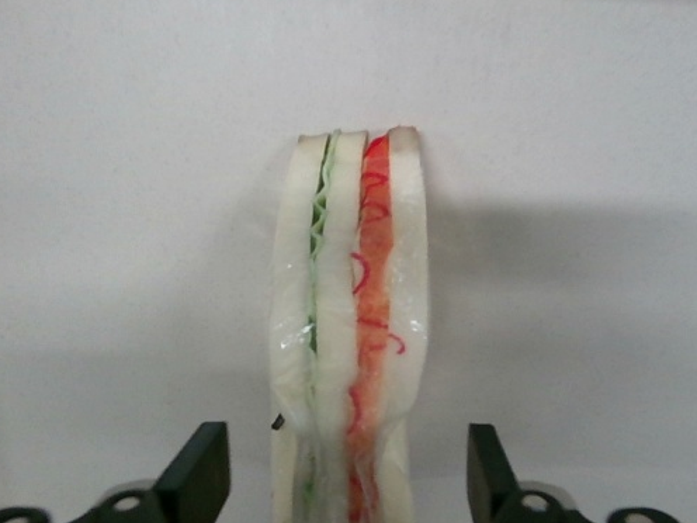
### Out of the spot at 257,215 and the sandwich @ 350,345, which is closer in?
The sandwich @ 350,345 is closest.

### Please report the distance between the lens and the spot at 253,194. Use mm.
220 mm, roughly.

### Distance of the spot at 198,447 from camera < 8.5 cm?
Nope

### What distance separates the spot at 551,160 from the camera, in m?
0.207 m, roughly.

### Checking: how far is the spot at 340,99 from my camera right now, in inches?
Looks like 8.2 in.

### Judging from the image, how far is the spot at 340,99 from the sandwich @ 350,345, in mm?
Somewhere around 99 mm.

